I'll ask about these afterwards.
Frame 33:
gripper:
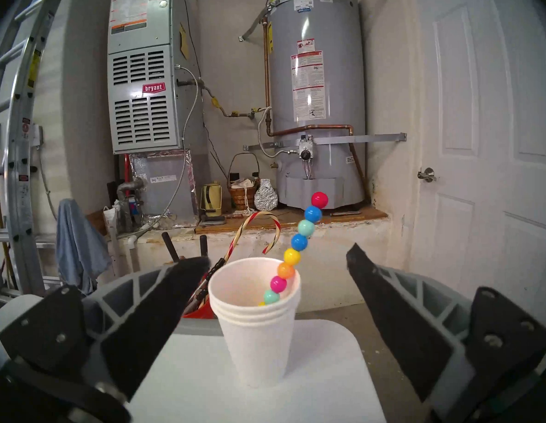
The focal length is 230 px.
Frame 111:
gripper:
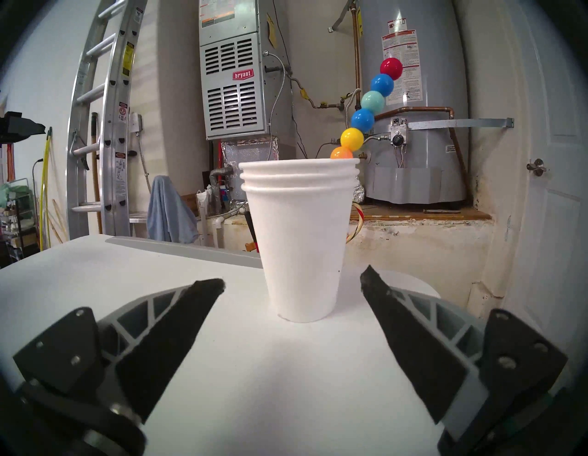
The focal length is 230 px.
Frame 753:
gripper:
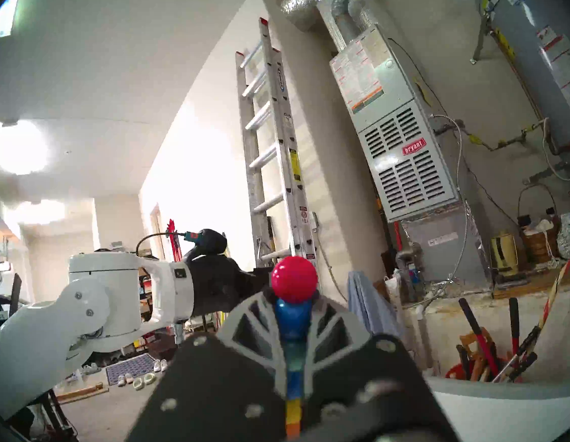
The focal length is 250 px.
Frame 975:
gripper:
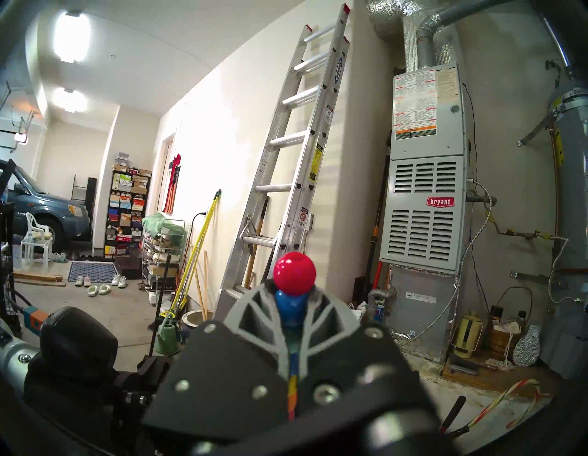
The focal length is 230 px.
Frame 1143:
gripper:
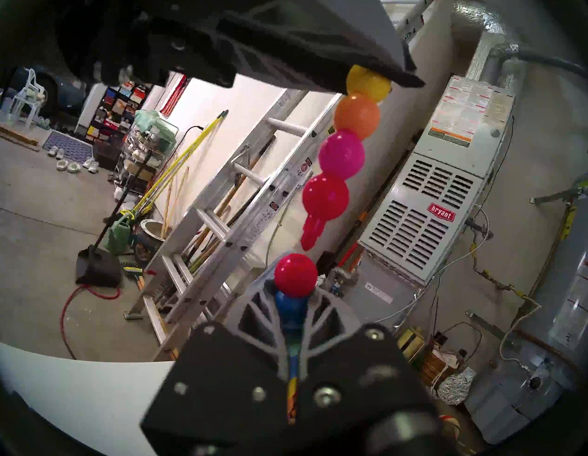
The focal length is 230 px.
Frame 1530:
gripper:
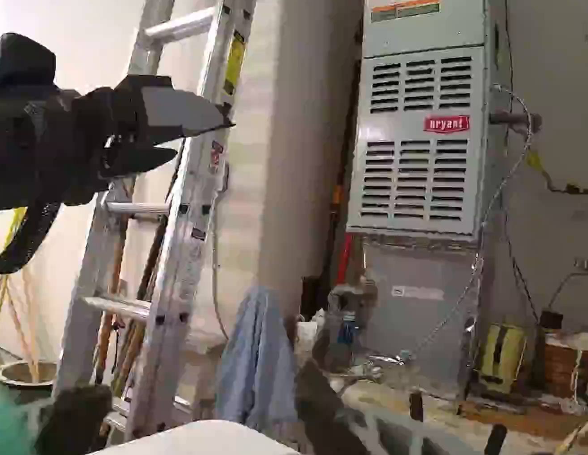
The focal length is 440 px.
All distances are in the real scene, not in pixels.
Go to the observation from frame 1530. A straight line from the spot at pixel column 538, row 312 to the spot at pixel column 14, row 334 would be 250.3 cm long.
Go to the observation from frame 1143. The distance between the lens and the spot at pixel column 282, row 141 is 148.9 cm.
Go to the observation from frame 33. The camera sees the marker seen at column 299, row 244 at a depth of 22.9 cm.
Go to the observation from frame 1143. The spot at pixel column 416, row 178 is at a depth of 100.5 cm.
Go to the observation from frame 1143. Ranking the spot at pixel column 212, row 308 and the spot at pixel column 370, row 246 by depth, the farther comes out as the spot at pixel column 212, row 308.
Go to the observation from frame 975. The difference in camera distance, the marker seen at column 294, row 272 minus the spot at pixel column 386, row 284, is -112.5 cm.
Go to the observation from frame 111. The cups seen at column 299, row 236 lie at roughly 14.9 cm from the camera.
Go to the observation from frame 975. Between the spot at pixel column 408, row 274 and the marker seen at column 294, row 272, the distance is 123.0 cm.
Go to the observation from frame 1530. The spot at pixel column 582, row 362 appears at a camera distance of 126.3 cm.
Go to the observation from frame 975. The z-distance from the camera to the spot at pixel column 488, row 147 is 132.9 cm.
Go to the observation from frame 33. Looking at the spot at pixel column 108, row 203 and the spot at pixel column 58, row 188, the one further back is the spot at pixel column 108, row 203.
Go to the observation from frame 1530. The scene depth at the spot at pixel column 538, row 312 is 170.7 cm.
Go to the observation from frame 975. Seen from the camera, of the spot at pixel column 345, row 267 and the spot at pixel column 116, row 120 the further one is the spot at pixel column 116, row 120.
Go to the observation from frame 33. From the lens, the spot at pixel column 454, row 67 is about 73.8 cm away.
